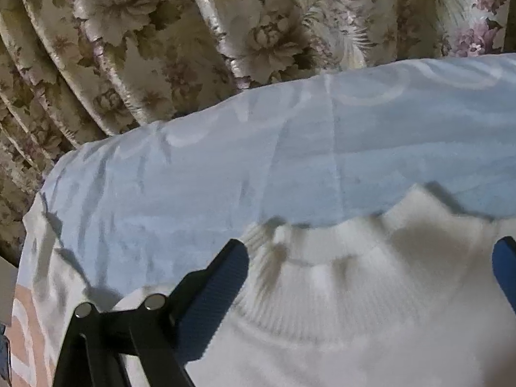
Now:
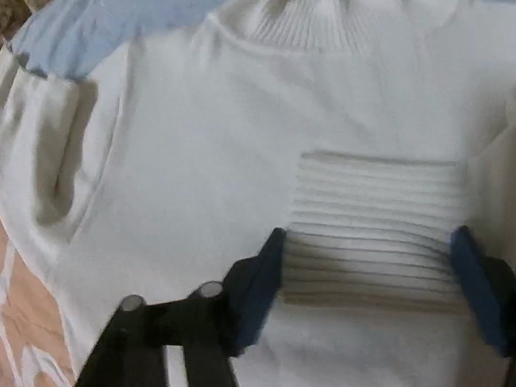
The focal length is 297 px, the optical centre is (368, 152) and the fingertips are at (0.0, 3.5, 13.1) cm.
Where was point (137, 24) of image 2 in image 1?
[148, 250]
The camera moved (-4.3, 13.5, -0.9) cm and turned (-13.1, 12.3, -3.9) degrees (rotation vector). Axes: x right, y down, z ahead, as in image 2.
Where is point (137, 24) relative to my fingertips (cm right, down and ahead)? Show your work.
Match in image 1: (148, 250)
Lens distortion: too large to triangulate
Depth by eye ≈ 17.6 cm
Right of the camera ≈ -19.5 cm
Down from the camera ≈ -10.8 cm
Offset = (right, down, depth) - fingertips = (-19.5, -10.8, 17.6) - (0.0, 3.5, 13.1) = (-19.5, -14.3, 4.5) cm
Is that point where the fingertips would close? no
